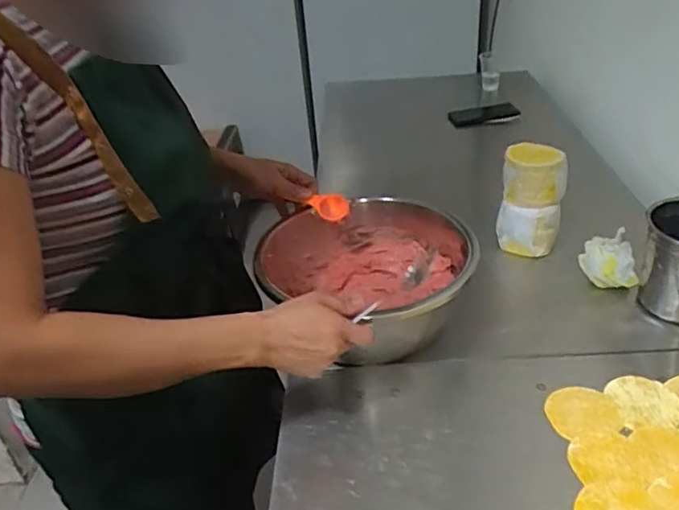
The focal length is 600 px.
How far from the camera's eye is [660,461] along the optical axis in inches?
24.23

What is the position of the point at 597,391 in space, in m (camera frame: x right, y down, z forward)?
(0.310, 0.163, 0.701)

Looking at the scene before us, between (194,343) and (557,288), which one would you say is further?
(557,288)

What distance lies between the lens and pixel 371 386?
29.25 inches

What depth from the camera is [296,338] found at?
2.018 ft

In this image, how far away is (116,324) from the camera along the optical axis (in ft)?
1.821

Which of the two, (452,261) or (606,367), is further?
(452,261)

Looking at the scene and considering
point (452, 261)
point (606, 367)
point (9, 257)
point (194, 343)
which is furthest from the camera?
point (452, 261)

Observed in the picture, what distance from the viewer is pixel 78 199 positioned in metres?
0.569

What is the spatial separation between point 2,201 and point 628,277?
76.6cm

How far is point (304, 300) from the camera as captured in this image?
63.7 centimetres

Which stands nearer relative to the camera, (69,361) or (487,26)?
(69,361)

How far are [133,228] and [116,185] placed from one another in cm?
6.0

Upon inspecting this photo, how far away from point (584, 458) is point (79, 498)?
23.58 inches

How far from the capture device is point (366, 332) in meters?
0.646

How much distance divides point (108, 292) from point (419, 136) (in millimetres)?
1067

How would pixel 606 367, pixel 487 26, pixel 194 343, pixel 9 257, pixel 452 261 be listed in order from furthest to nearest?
pixel 487 26 → pixel 452 261 → pixel 606 367 → pixel 194 343 → pixel 9 257

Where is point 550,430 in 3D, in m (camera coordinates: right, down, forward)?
(0.240, 0.199, 0.665)

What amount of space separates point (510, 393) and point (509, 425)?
0.048m

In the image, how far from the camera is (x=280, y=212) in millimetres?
914

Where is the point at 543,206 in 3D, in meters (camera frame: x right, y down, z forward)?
(0.320, -0.076, 0.919)

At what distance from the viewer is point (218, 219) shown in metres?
0.706

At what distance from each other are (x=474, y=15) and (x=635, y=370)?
144.4 centimetres
